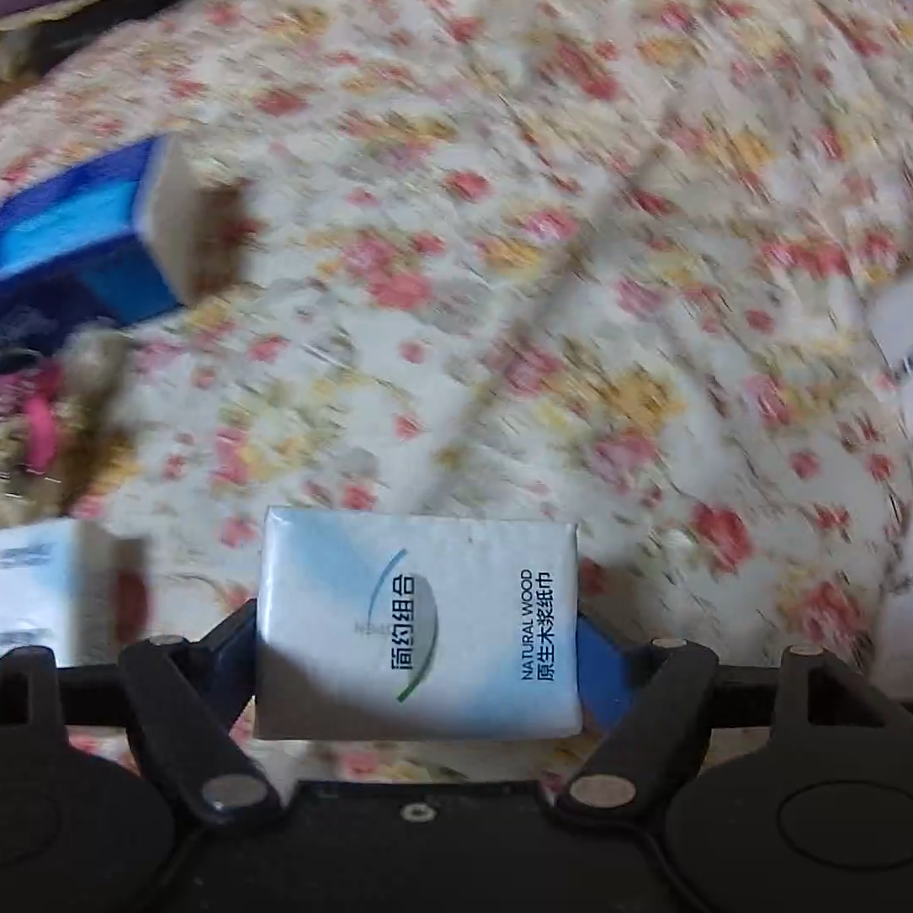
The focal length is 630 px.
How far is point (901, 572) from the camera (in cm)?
17.3
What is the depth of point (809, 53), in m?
0.280
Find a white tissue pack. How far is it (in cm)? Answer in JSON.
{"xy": [398, 627], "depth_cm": 11.3}
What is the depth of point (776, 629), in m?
0.177
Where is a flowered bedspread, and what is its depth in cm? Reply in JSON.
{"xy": [585, 187], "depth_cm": 28.6}
